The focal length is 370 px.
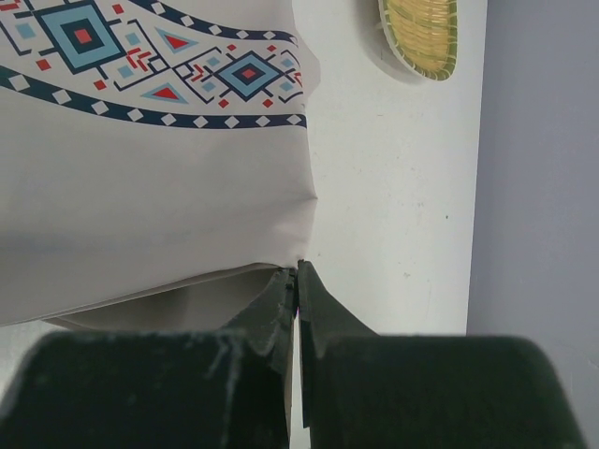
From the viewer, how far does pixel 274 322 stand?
0.279 ft

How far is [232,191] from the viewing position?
208 millimetres

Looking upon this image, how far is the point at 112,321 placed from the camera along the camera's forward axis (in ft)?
0.631

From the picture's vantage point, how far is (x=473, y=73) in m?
0.584

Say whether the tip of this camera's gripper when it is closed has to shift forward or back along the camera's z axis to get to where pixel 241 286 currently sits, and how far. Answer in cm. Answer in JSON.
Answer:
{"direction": "forward", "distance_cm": 3.8}

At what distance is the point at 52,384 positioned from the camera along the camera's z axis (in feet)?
0.101

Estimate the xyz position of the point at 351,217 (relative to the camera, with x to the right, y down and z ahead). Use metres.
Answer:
(0.052, -0.010, 0.376)

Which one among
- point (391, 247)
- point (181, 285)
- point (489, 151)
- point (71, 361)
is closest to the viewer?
point (71, 361)

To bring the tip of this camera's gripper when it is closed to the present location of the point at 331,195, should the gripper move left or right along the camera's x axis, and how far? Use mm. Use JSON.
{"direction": "right", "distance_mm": 31}

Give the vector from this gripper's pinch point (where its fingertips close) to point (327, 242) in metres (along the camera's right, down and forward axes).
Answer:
(0.027, -0.003, 0.202)

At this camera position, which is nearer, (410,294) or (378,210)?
(378,210)

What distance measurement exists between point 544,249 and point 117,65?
24.01 inches

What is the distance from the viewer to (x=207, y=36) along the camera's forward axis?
0.241 meters

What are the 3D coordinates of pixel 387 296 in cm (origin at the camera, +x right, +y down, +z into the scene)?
(10.0, 8.2, 42.5)

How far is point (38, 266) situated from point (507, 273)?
24.68 inches

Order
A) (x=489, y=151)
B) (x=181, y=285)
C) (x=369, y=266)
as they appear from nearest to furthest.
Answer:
(x=181, y=285) → (x=369, y=266) → (x=489, y=151)

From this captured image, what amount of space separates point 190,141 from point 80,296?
10.2cm

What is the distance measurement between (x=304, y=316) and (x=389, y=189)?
1.164 feet

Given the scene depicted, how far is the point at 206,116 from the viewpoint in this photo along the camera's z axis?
0.732 ft

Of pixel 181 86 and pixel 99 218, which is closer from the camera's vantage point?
pixel 99 218

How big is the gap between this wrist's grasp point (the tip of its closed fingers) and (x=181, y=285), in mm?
64

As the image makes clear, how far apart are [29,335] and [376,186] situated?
329 mm

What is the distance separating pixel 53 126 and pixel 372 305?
333mm

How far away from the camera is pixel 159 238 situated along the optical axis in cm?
19.3

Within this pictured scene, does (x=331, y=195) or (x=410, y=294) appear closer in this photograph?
(x=331, y=195)

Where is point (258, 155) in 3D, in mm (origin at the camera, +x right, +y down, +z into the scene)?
(-25, -43, 219)

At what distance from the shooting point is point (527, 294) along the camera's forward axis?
57.1cm
